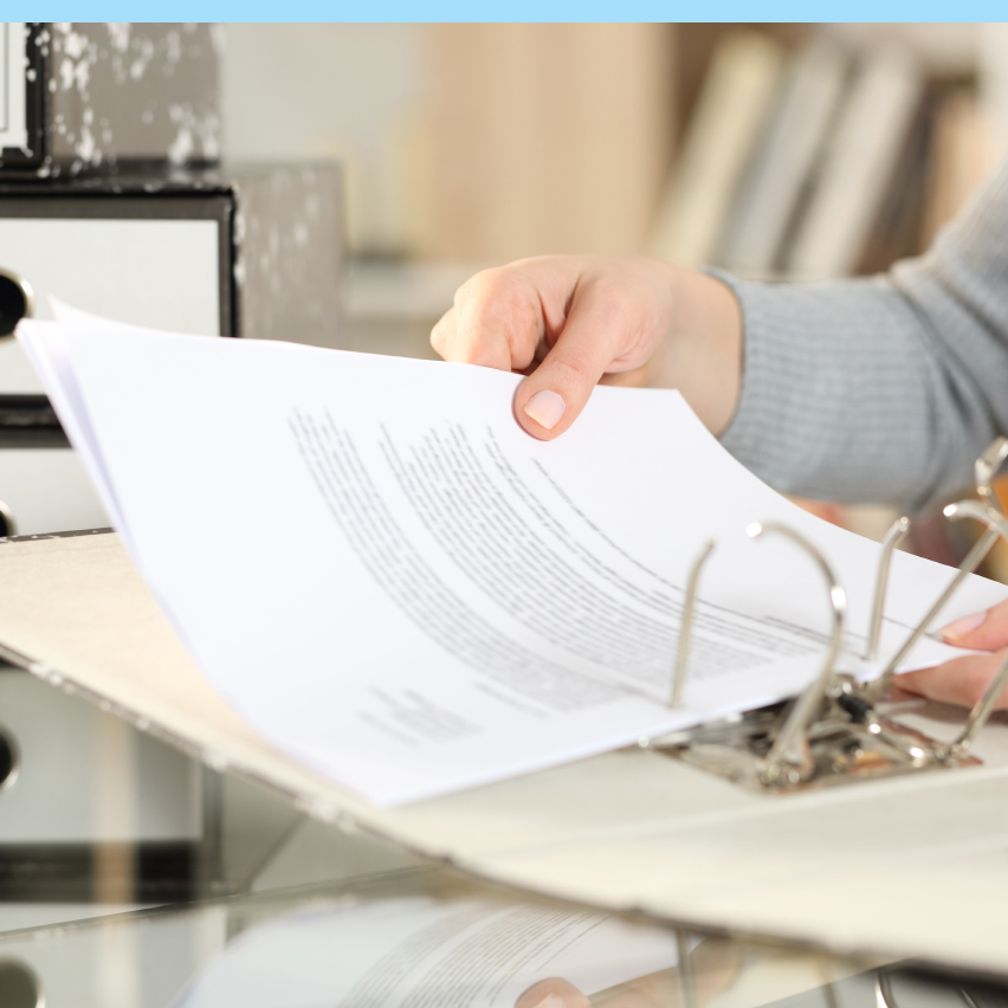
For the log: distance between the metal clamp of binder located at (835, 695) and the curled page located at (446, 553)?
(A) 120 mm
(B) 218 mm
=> (A) 120 mm
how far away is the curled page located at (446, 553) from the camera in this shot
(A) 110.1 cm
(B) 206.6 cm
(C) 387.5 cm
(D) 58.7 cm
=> (D) 58.7 cm
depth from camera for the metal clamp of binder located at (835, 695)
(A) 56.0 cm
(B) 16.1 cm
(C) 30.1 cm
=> (A) 56.0 cm
